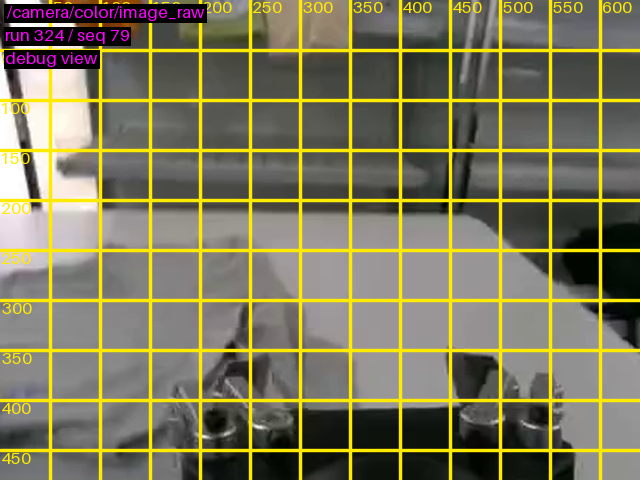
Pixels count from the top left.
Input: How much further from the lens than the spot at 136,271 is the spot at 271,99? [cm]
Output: 101.8cm.
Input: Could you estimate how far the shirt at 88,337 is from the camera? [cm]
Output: 41.2cm.
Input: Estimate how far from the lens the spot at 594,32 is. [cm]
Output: 121.9cm.
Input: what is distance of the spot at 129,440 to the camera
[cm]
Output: 30.3cm.
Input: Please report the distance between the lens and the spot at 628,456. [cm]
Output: 30.4cm.
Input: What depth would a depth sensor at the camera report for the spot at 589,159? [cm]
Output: 155.3cm.
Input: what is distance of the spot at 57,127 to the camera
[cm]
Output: 171.9cm.
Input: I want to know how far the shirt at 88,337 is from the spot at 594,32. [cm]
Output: 133.6cm.
